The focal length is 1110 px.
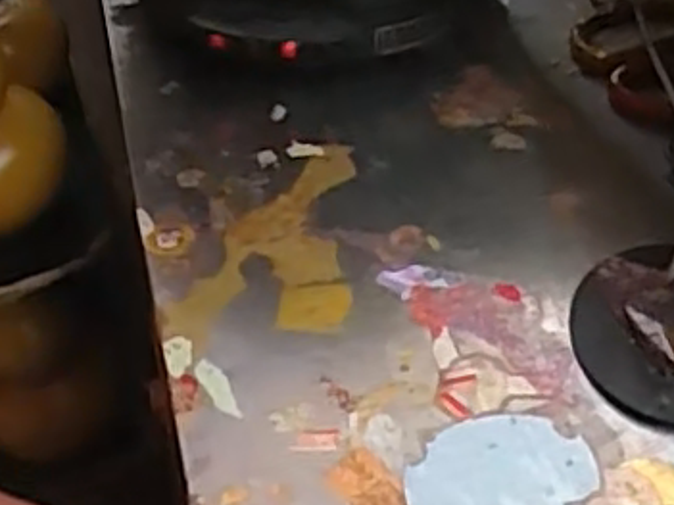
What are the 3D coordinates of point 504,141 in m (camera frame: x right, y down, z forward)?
(0.084, -0.056, 0.552)

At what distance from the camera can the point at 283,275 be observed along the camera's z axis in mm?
496

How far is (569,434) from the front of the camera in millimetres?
437

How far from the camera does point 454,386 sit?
0.452 meters

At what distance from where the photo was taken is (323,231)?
514 mm

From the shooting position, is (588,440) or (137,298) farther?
(137,298)

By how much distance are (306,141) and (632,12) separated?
7.96 inches

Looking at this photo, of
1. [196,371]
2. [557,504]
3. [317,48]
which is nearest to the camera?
[557,504]

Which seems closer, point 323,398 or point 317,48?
point 323,398

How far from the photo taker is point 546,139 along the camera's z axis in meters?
0.553

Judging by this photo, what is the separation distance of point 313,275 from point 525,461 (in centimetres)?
12.5

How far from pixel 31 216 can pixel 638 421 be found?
0.403 metres

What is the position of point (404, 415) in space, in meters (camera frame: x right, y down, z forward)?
(0.027, 0.063, 0.445)

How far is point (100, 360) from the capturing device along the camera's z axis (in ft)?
2.454

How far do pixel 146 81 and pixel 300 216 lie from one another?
133mm

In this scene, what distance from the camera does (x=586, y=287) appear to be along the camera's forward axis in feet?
1.556

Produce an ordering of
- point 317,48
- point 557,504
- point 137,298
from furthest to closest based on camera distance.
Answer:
point 137,298 > point 317,48 > point 557,504

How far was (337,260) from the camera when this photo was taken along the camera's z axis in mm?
497

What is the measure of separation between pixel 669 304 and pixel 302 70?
0.747 ft

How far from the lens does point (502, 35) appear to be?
605 millimetres

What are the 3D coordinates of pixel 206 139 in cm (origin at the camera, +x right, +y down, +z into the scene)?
(-6.5, -5.7, 55.6)

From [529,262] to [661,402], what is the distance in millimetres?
86

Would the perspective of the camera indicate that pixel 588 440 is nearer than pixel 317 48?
Yes
